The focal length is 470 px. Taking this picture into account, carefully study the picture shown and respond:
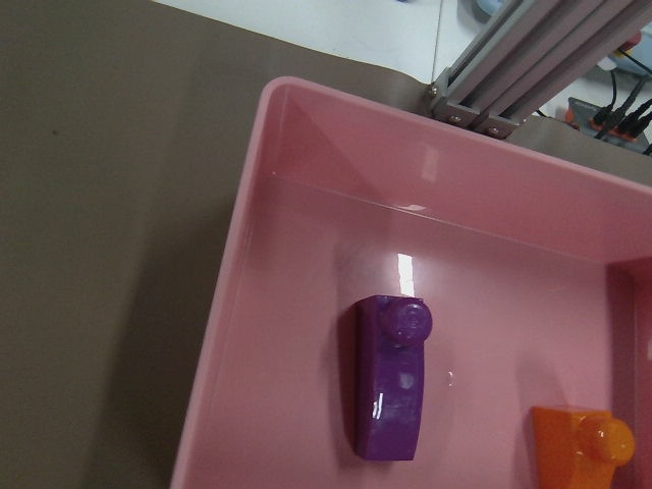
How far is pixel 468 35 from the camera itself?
540mm

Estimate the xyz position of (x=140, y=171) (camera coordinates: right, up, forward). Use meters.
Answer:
(-0.121, 0.049, 0.308)

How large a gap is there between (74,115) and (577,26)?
1.013 ft

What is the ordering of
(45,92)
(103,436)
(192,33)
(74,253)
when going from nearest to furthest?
(103,436) < (74,253) < (45,92) < (192,33)

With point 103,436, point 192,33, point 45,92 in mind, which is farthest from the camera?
point 192,33

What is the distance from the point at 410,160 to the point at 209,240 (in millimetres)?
137

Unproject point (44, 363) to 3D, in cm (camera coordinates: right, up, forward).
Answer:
(-16.0, -6.6, 26.8)

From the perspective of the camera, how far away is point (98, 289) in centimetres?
28.4

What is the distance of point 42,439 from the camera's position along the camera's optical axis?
259 millimetres

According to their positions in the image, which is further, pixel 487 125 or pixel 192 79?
pixel 487 125

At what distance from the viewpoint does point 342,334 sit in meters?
0.31

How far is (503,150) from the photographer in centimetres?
25.5

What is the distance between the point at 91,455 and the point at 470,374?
0.24m

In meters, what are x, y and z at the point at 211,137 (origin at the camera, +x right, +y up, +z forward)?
(-0.079, 0.076, 0.326)

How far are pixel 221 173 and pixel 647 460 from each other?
363 millimetres

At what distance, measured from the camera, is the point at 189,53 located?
0.34 m

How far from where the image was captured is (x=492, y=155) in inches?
10.31

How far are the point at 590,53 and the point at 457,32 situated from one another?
28.8cm

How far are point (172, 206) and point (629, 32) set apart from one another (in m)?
0.29

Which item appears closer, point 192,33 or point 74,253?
point 74,253

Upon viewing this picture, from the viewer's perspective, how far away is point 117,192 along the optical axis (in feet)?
0.99

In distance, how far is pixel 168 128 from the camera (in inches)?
12.60

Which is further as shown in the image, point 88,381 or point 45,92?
point 45,92
